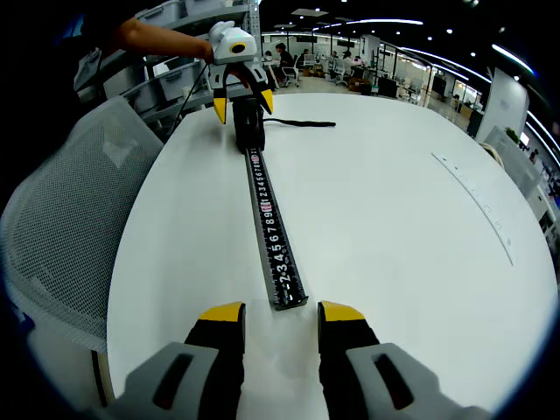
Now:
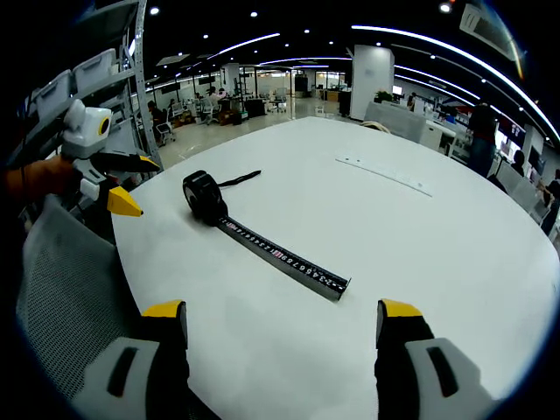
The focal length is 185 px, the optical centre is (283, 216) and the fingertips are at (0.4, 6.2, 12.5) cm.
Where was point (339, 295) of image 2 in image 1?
[282, 307]
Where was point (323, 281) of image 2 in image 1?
[279, 272]
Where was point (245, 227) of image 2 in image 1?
[265, 165]
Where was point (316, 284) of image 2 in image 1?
[267, 271]
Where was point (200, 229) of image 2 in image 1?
[230, 151]
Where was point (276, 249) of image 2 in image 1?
[270, 201]
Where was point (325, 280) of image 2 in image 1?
[282, 272]
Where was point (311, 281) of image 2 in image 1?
[266, 262]
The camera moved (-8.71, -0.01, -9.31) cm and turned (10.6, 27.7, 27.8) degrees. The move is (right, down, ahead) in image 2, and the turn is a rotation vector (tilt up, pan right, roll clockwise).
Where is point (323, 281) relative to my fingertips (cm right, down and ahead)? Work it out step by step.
In image 1: (279, 272)
Lens distortion: small
Corrected for the turn = (279, 272) rotated by (-10.6, -27.7, -27.8) degrees = (224, 338)
Disparity in x = 224 − 323 = -99 px
Pixels from centre = 224 − 283 = -59 px
Depth = (focal length × move right − pixels from centre × move ahead) ÷ disparity = (185 × (-8.71) − (-59) × (-9.31)) ÷ (-99) = (-1611.35 − 549.29) ÷ (-99) = -2160.64 ÷ (-99) = 21.8 cm
Right of the camera ≈ 5.0 cm
Down from the camera ≈ 8.2 cm
From the fingertips = (right, down, depth) − fingertips = (5.0, 8.2, 21.8) − (0.4, 6.2, 12.5) = (4.6, 2.0, 9.3) cm
Between the fingers? no
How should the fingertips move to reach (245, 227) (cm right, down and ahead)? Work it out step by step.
In image 1: (265, 165)
Lens distortion: small
Corrected for the turn = (265, 165) rotated by (-10.6, -27.7, -27.8) degrees = (148, 234)
Disparity in x = 148 − 245 = -97 px
Pixels from centre = 148 − 283 = -135 px
Depth = (focal length × move right − pixels from centre × move ahead) ÷ disparity = (185 × (-8.71) − (-135) × (-9.31)) ÷ (-97) = (-1611.35 − 1256.85) ÷ (-97) = -2868.2 ÷ (-97) = 29.6 cm
Right of the camera = (x − centre x) × depth ÷ focal length = (245 − 283) × 29.6 ÷ 185 = -6.1 cm
Down from the camera = (y − centre y) × depth ÷ focal length = (227 − 216) × 29.6 ÷ 185 = 1.8 cm
From the fingertips = (right, down, depth) − fingertips = (-6.1, 1.8, 29.6) − (0.4, 6.2, 12.5) = (-6.5, -4.4, 17.1) cm
Between the fingers? no
